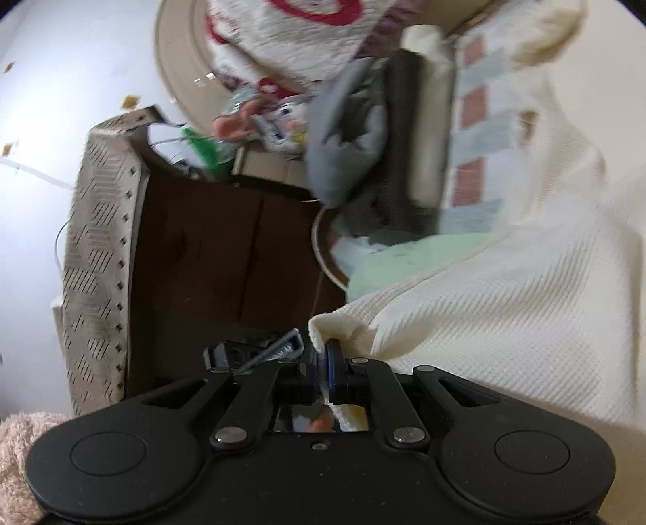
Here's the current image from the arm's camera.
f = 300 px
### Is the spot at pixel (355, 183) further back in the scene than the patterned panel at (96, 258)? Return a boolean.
False

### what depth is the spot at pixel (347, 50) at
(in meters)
Seen from the camera, the spot at pixel (347, 50) lies at a depth of 0.587 meters.

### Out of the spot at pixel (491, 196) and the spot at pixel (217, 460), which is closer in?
Depth-wise, of the spot at pixel (491, 196) and the spot at pixel (217, 460), the nearer is the spot at pixel (217, 460).

